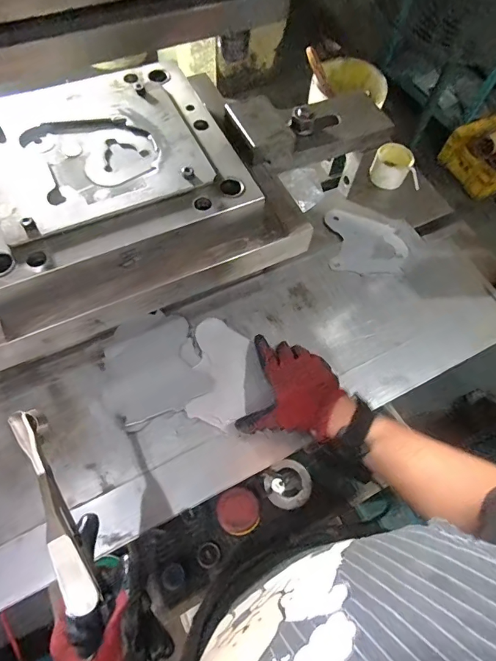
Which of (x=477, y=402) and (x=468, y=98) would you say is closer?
(x=477, y=402)

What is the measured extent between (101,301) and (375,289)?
0.42 metres

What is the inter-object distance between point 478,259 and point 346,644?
0.66 meters

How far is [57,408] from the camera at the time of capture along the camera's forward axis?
1.770 ft

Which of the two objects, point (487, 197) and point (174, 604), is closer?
point (174, 604)

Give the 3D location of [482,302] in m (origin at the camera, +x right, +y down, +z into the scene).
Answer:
(0.386, -0.046, 0.659)

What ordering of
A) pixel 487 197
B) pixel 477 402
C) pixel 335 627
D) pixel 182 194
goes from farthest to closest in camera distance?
1. pixel 487 197
2. pixel 477 402
3. pixel 182 194
4. pixel 335 627

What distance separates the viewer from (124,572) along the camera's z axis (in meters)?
0.32

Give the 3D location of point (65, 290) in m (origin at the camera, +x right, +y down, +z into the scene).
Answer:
(-0.205, -0.045, 0.450)

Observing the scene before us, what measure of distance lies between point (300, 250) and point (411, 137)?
2120 millimetres

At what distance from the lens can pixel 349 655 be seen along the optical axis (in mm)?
205

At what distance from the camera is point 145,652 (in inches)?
12.13

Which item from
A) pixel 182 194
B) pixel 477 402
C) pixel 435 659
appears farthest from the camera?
pixel 477 402

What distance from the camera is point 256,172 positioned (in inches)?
21.95

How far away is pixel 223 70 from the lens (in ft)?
2.67

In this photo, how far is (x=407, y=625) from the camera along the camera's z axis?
0.664 feet

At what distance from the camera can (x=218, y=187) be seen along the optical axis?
0.47 metres

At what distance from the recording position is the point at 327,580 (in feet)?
0.87

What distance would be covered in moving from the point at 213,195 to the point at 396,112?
7.298 ft

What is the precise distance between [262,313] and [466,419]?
3.846 ft

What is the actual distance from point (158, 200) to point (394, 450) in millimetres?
369

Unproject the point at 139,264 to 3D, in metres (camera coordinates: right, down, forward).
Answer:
(-0.125, -0.077, 0.462)

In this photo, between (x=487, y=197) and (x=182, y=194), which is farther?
(x=487, y=197)
